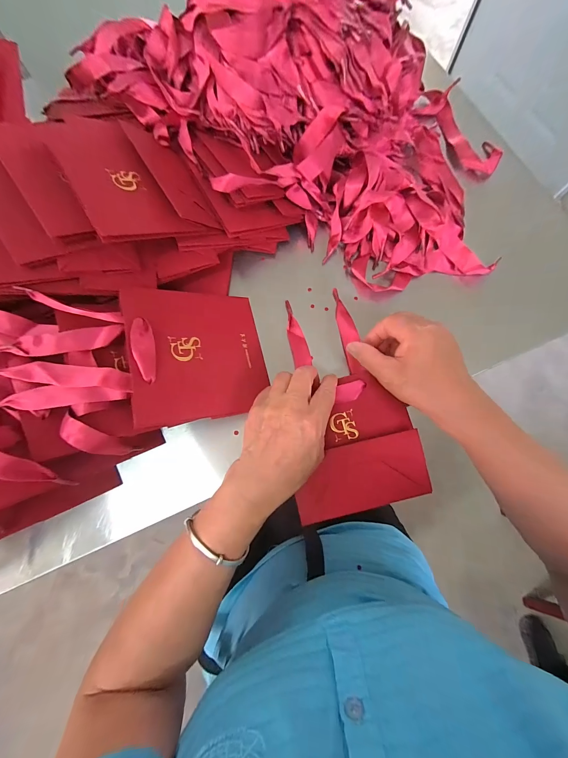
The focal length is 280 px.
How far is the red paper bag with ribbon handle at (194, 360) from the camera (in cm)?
29.5
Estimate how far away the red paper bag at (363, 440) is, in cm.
30.0
